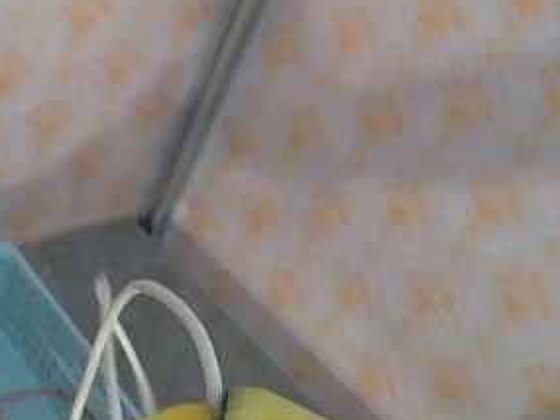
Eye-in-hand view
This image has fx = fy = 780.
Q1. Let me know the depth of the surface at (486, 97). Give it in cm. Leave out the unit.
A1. 73.1

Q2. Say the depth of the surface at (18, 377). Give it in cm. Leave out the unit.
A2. 69.9

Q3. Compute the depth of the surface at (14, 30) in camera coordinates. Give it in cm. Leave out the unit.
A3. 65.6

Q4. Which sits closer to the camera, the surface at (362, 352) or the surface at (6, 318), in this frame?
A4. surface at (6, 318)

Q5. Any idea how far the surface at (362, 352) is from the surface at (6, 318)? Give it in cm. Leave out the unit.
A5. 38.4

